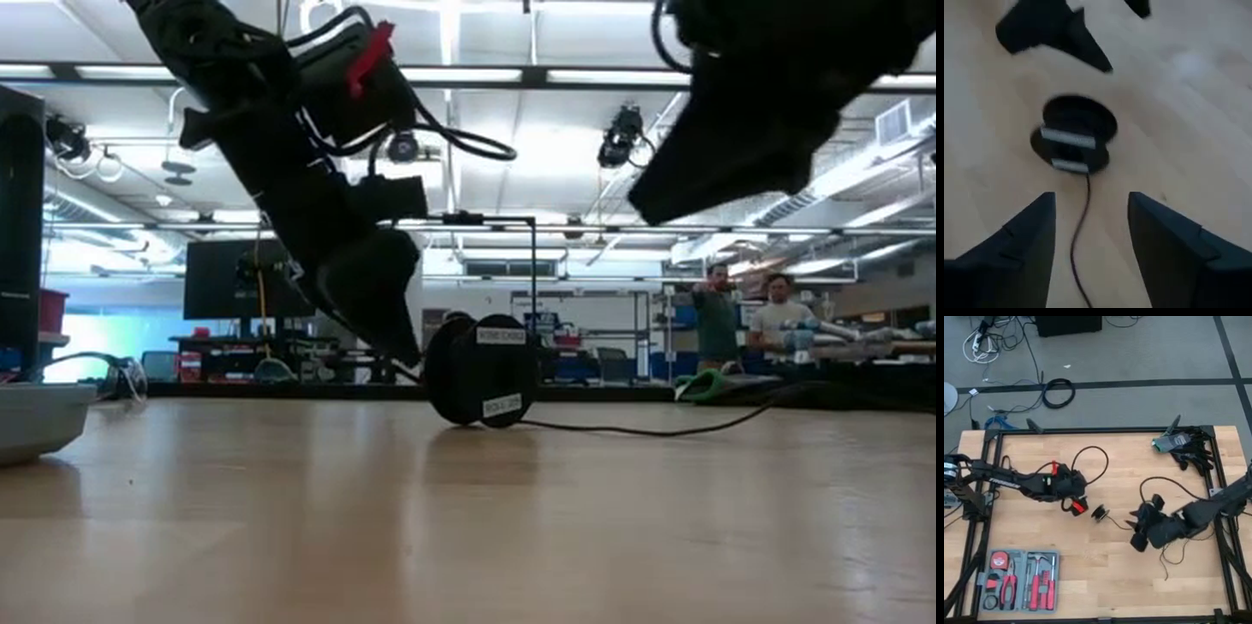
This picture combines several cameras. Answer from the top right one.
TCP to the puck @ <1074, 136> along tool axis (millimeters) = 126
